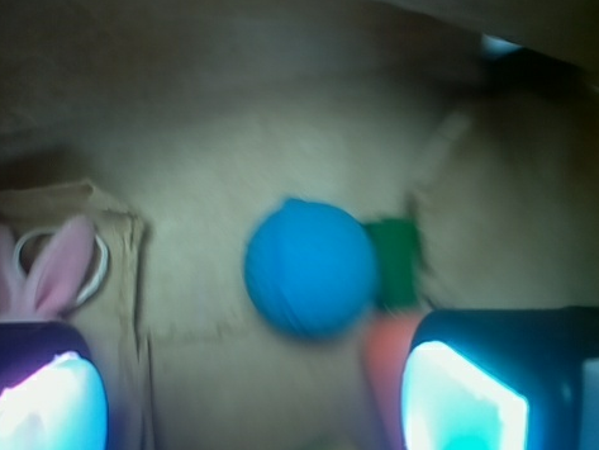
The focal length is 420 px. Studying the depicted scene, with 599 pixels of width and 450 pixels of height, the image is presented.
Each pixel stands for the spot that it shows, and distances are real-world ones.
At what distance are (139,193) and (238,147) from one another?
0.127 ft

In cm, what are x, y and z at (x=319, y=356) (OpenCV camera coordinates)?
(0.7, 4.4, 14.4)

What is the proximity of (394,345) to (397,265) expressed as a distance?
24 mm

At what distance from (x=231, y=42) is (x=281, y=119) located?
1.30 inches

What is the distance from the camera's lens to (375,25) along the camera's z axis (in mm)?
143

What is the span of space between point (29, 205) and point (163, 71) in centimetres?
6.3

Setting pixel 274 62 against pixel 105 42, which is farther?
pixel 274 62

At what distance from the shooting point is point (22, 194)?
124 mm

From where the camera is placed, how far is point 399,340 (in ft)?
0.432

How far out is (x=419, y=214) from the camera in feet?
0.501

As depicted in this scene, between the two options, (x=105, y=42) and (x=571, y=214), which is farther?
(x=571, y=214)

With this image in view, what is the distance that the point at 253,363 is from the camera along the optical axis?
0.459 feet

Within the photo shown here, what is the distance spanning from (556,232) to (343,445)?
0.352 feet

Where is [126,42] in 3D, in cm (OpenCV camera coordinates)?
(-5.3, -5.6, 11.9)

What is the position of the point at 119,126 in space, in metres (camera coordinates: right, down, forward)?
(-0.063, -0.035, 0.138)

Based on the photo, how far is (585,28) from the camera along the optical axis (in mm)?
101

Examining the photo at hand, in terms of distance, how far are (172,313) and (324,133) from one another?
84mm

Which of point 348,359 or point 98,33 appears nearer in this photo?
point 98,33

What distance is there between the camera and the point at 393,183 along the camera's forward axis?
0.156m

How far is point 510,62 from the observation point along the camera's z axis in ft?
0.515

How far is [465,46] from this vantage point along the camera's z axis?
0.157m
